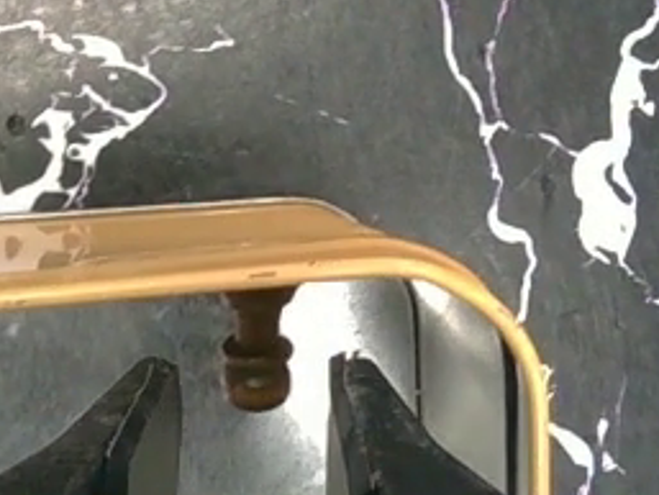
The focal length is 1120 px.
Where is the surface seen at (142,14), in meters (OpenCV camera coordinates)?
(-0.029, -0.036, 0.170)

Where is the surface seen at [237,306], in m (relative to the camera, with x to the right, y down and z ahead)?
(-0.014, 0.009, 0.167)

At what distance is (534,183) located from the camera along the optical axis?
0.19m

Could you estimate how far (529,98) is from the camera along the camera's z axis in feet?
0.61

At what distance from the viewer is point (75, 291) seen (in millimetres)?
117

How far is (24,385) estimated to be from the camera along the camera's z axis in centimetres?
16.9

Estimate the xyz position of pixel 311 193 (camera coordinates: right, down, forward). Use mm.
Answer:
(-3, -9, 179)

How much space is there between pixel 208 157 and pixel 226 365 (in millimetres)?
33

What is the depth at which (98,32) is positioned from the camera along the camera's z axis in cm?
16.9

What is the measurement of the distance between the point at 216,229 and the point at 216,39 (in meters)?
0.04

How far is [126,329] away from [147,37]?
0.148ft

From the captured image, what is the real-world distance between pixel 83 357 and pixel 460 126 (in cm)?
7.1

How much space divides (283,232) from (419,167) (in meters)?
0.04

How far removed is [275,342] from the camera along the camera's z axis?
168 mm

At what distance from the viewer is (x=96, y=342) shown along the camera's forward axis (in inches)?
6.71

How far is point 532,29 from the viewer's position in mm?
184

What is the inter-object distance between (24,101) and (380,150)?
0.185 feet

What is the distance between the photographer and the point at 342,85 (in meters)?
0.18
